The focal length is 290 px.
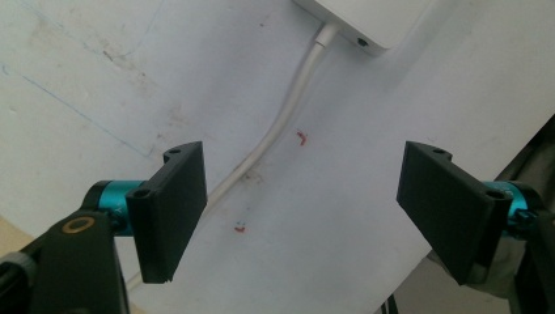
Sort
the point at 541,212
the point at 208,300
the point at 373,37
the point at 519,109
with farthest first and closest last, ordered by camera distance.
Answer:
the point at 208,300 > the point at 519,109 > the point at 373,37 > the point at 541,212

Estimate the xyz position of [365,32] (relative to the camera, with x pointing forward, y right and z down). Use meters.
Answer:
(0.185, 0.058, -0.082)

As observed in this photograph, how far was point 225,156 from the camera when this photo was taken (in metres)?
0.238

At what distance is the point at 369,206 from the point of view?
0.236 m

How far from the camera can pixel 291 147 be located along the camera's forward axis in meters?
0.232

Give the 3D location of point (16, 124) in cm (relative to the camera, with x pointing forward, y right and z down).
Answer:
(24.8, -23.0, -2.8)

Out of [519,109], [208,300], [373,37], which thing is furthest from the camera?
[208,300]

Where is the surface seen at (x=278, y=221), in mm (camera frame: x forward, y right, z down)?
(244, 0, 55)

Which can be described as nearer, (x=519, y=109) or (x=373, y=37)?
(x=373, y=37)

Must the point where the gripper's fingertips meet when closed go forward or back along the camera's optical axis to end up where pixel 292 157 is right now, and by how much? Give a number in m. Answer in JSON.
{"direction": "forward", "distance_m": 0.120}

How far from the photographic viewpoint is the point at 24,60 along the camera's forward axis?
0.778 feet

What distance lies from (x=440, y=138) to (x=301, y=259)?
15.2cm

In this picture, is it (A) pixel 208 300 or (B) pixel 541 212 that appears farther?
(A) pixel 208 300

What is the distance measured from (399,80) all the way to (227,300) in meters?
0.241

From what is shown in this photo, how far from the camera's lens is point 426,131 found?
22.1 centimetres

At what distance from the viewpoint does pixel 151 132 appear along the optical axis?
240mm

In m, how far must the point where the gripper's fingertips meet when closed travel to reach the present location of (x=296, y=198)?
0.129

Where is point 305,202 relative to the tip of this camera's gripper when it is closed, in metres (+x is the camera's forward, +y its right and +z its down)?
(0.126, 0.014, 0.030)

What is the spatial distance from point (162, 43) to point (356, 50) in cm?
15.2

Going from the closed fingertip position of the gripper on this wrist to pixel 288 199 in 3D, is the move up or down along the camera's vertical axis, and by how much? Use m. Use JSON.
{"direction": "down", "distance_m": 0.028}

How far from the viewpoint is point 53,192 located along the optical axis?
257 mm

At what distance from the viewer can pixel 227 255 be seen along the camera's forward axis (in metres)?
0.254

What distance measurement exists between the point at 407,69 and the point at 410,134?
1.93 inches

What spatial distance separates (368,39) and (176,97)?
15.3 cm

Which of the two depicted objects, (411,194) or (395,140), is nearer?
(411,194)

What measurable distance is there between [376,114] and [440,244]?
0.497 ft

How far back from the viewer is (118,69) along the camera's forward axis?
0.762 feet
